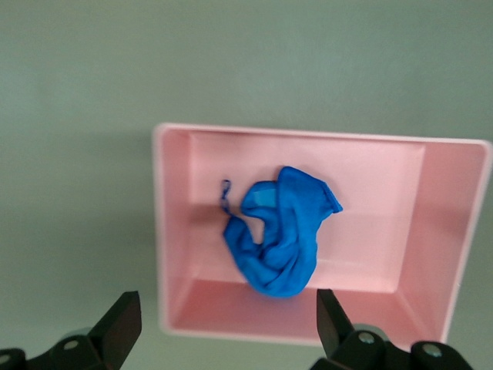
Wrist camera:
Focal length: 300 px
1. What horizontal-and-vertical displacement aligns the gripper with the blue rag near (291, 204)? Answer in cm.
right: 6.6 cm, up: 1.3 cm
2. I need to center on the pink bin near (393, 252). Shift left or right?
right
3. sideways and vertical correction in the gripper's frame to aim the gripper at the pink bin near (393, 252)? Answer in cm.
right: 21.4 cm, down: 6.1 cm
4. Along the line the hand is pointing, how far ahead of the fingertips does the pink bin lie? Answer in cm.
24.1 cm
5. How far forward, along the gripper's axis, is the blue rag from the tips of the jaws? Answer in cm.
20.5 cm
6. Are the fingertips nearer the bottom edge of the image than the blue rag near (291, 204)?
yes
